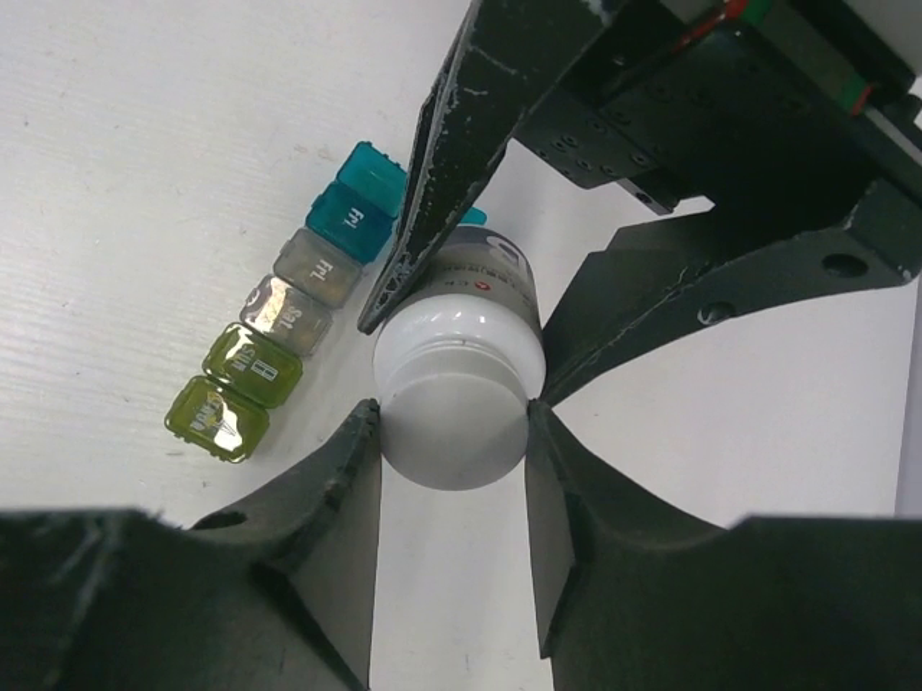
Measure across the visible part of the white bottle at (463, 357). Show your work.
True size ≈ 4.7 cm
Endpoints: (375, 366), (541, 350)
Size in pixels = √((541 - 375)² + (366 - 350)²) = 167 px
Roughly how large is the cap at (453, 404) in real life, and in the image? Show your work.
True size ≈ 3.9 cm
Endpoints: (453, 343), (453, 490)
Size in pixels = 490 - 343 = 147 px
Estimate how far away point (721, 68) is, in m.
0.099
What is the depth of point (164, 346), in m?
0.274
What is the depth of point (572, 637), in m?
0.081
